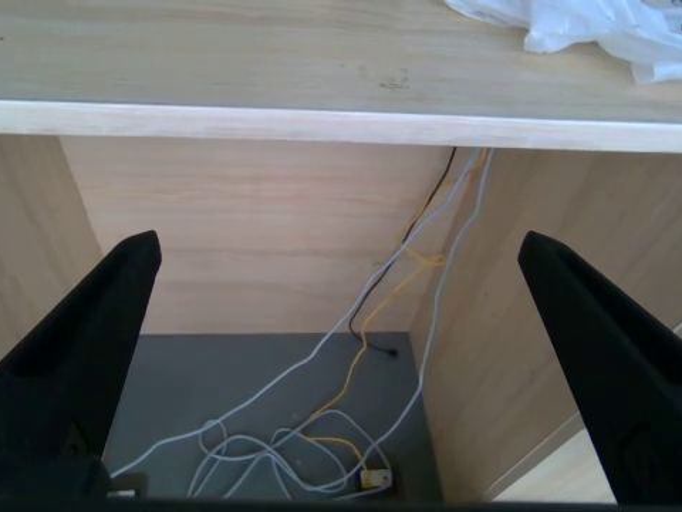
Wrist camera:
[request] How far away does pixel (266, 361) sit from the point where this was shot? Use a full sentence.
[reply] The distance from the camera to pixel (266, 361) is 1.156m.
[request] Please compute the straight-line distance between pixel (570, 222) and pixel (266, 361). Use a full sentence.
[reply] The estimated distance from pixel (266, 361) to pixel (570, 222) is 0.778m.
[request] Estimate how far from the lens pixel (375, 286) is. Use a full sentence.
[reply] The camera sees pixel (375, 286) at a depth of 1.119m.
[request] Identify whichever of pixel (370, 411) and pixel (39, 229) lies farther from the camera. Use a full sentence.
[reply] Of the pair pixel (370, 411) and pixel (39, 229), the one farther out is pixel (370, 411).
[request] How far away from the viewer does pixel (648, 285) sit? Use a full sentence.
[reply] The z-distance from the camera to pixel (648, 285) is 0.518m.
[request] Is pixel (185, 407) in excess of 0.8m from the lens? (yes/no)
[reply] Yes.
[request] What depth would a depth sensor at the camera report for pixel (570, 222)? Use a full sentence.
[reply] Pixel (570, 222) has a depth from the camera of 0.638m.
